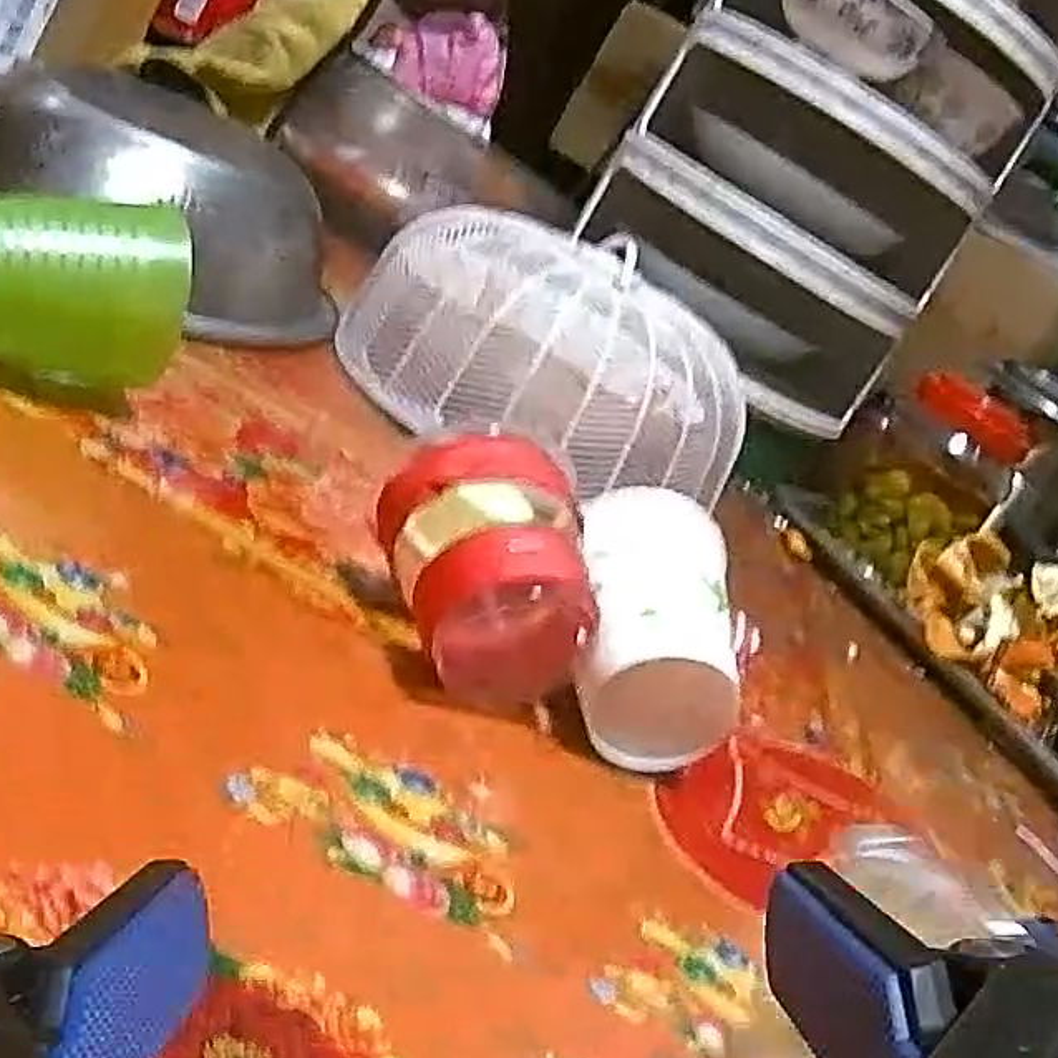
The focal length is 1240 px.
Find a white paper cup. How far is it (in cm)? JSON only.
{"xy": [652, 655], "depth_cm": 38.4}
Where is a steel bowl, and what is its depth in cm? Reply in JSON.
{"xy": [244, 218], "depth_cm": 56.0}
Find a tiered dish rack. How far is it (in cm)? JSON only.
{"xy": [884, 92], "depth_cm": 69.5}
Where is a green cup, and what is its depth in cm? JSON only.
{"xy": [63, 291], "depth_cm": 39.2}
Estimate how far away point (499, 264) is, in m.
0.570
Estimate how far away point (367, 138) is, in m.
0.788
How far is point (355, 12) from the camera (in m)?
0.739
